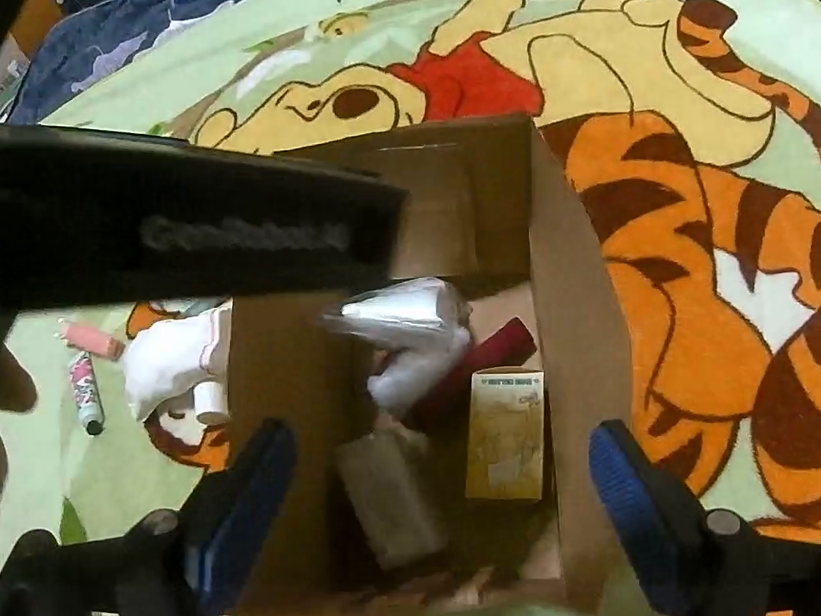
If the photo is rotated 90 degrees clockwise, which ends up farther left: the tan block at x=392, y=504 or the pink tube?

the tan block

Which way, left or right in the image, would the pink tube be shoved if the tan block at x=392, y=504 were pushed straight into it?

left

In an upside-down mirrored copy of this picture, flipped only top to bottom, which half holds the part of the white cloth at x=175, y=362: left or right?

left

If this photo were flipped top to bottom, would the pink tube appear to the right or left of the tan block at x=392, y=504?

left

